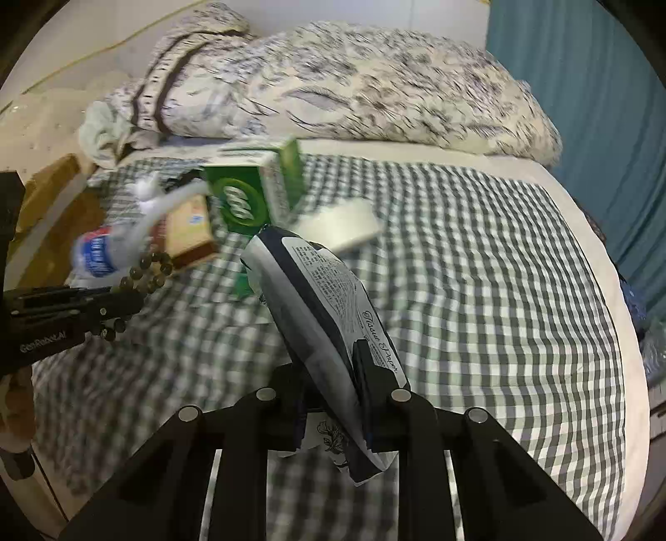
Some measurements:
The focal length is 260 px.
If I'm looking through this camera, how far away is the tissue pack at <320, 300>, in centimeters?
9.8 centimeters.
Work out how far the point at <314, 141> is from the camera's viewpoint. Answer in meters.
0.433 meters.
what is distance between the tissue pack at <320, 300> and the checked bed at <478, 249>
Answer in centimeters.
23.7 centimeters.
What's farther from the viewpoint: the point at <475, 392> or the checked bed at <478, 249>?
The checked bed at <478, 249>.
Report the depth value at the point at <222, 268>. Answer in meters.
0.246 meters.
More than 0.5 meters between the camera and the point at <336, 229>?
No.
